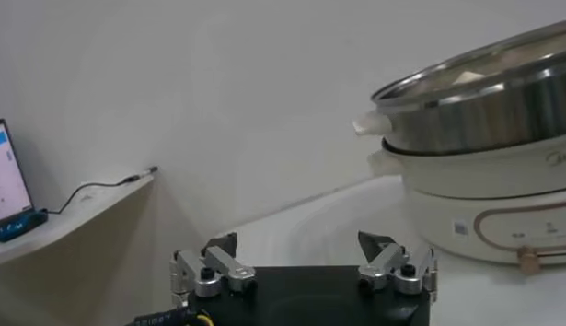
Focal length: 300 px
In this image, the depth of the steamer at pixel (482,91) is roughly two hundred eighty-six millimetres.
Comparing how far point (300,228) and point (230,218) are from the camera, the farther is point (230,218).
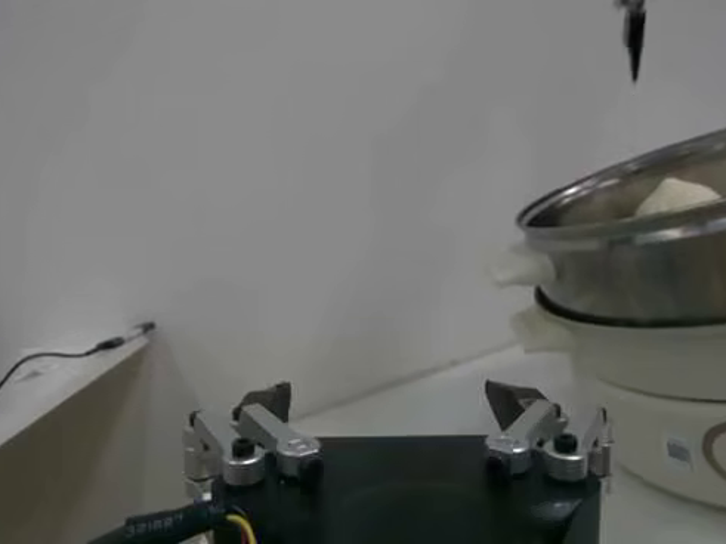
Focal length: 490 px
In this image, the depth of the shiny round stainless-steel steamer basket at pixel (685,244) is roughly two hundred eighty millimetres.
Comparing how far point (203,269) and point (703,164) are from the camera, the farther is point (203,269).
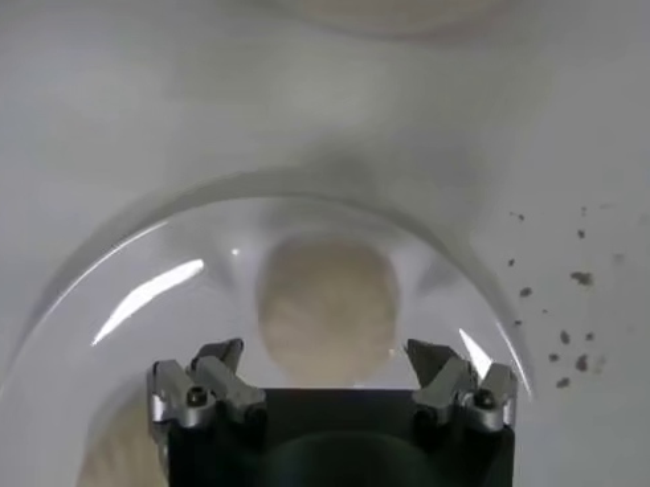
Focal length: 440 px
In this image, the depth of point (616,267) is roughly three hundred eight millimetres.
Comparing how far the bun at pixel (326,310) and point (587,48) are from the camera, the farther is point (587,48).
